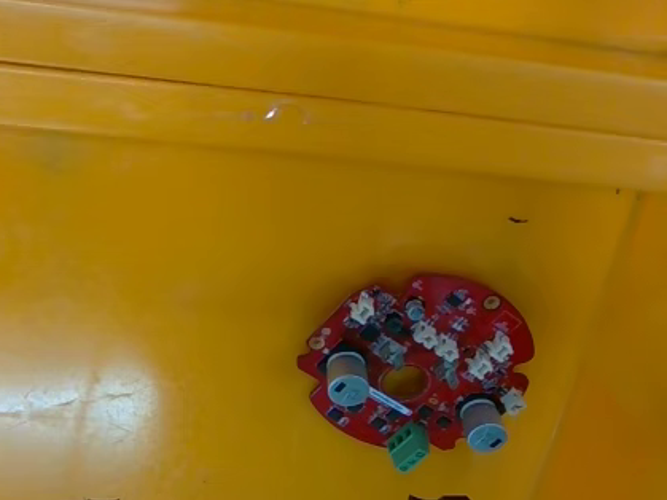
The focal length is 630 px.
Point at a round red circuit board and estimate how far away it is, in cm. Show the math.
Location: (459, 339)
Endpoints: (308, 352), (514, 367)
Apparent span = √((514 - 308)² + (367 - 352)²) = 207 px
Real span ≈ 8.5 cm
Distance from the camera = focal length · real span / apparent span = 630 · 8.5 / 207 = 25.9 cm
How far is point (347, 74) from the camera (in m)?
0.15
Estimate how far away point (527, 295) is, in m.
0.26
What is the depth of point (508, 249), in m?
0.25
